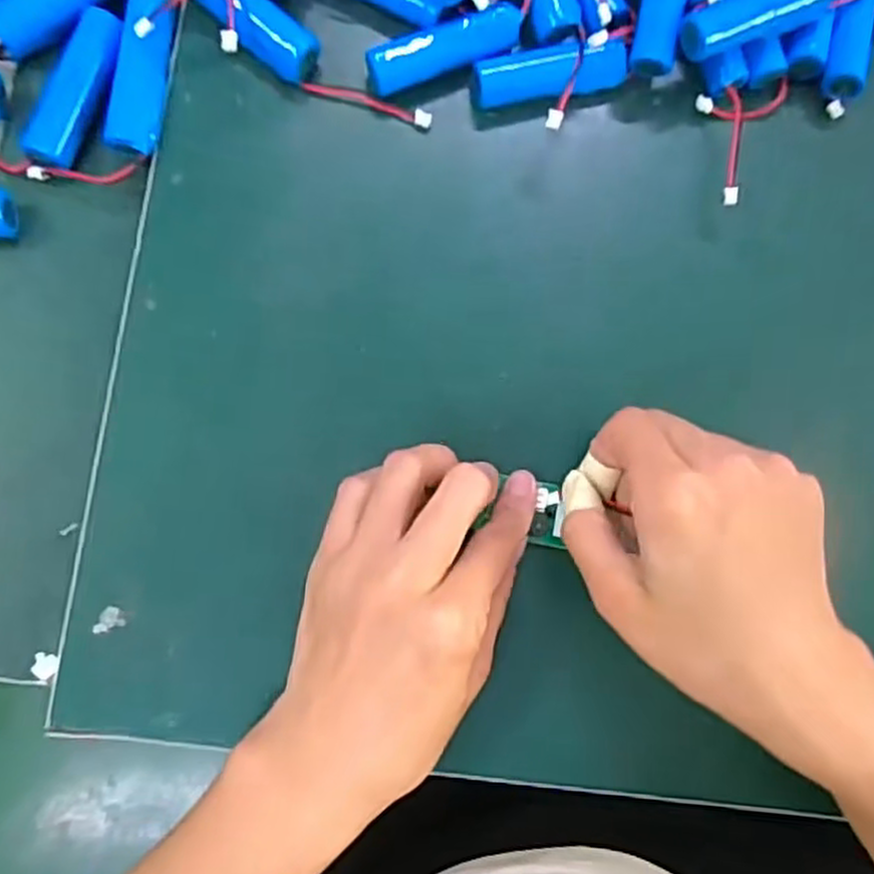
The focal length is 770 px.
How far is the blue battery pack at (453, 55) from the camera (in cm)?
33.2
